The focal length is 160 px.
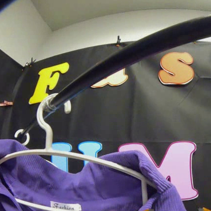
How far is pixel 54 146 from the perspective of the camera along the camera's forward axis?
815 millimetres

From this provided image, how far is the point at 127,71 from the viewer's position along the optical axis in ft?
2.834

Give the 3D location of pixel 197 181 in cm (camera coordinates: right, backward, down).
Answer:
(37.1, -51.6, 36.6)

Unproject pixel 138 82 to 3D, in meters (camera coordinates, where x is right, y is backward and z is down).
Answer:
(0.162, -0.814, -0.138)

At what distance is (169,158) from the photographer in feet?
1.967

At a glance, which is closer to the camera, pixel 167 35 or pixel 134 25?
pixel 167 35

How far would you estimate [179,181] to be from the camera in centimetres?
53.8

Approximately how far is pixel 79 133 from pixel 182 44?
0.754 metres

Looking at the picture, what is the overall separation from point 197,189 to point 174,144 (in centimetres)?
26.0

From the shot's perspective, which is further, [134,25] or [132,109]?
[134,25]

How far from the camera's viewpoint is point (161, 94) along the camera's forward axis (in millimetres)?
747

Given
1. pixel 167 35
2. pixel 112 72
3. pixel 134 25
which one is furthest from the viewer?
pixel 134 25

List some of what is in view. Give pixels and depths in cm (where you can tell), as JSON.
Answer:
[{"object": "rail", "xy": [202, 30], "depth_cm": 7.3}, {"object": "hanger", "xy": [74, 156]}]

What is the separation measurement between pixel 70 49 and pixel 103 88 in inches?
30.85

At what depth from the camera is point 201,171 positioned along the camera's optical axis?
0.528 meters

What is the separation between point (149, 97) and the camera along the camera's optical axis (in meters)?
0.757

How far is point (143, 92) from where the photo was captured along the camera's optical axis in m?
0.781

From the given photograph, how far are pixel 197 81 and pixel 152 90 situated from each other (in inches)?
9.73
